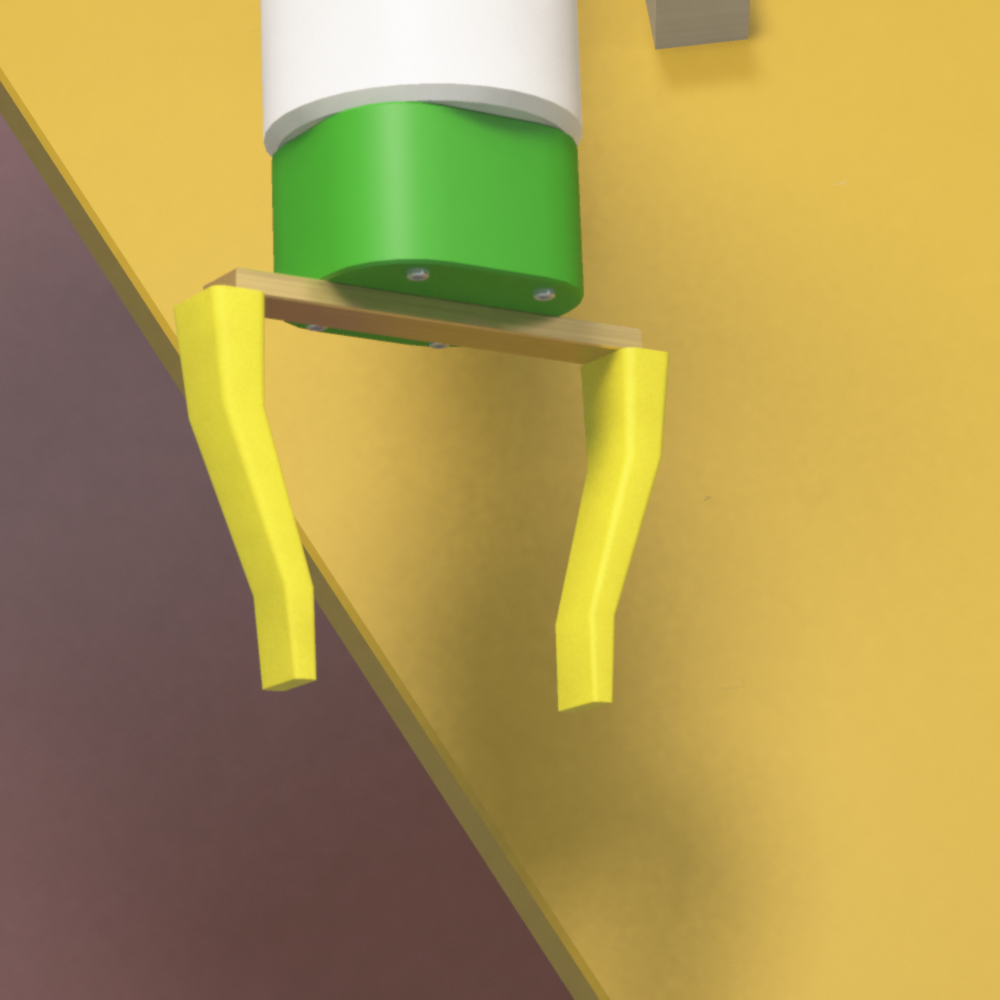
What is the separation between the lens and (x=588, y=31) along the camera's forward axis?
1043 mm

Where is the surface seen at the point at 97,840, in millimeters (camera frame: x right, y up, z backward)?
(-226, -191, -1825)

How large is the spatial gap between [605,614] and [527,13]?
139 millimetres

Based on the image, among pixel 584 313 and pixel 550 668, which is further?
pixel 584 313

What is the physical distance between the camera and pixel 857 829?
0.883 metres

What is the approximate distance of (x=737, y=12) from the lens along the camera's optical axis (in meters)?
1.028

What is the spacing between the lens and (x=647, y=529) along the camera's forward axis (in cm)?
93.8

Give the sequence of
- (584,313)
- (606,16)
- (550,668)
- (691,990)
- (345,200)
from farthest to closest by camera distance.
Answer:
(606,16) → (584,313) → (550,668) → (691,990) → (345,200)

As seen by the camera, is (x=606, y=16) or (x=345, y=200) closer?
(x=345, y=200)

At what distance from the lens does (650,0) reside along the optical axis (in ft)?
3.396

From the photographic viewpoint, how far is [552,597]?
92.7 centimetres

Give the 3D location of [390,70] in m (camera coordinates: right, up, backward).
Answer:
(-0.024, 0.096, -0.727)

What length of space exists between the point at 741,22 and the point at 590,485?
0.303 meters

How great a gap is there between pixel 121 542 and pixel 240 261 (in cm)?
95.4

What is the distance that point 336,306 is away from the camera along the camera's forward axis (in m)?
0.730

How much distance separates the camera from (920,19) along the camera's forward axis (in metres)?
1.042

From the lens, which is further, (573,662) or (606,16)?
(606,16)

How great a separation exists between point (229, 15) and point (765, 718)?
0.308m

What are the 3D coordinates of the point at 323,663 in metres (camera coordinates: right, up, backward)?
(-0.102, -0.095, -1.884)

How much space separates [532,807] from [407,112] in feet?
0.780

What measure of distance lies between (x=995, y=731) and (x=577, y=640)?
0.191m

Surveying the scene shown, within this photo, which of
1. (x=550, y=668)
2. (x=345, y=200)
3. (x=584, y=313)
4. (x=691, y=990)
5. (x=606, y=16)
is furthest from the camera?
(x=606, y=16)

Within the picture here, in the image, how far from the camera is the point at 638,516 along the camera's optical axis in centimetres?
76.2
